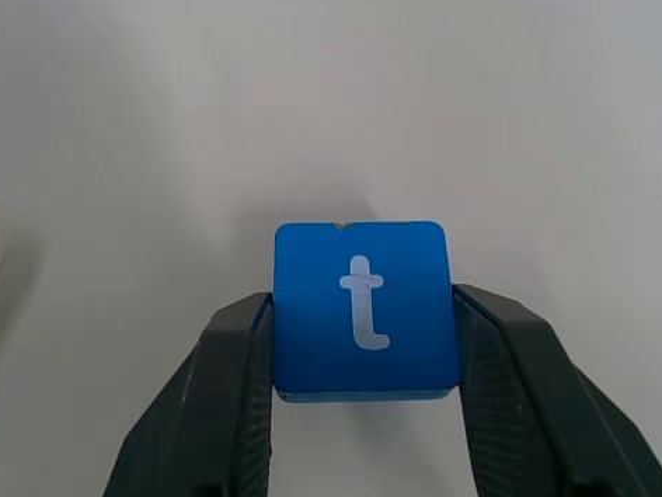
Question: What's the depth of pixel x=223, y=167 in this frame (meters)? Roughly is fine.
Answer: approx. 0.14m

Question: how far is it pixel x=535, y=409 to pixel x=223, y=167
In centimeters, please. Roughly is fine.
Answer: approx. 10cm

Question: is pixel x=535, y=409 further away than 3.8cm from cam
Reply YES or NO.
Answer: YES

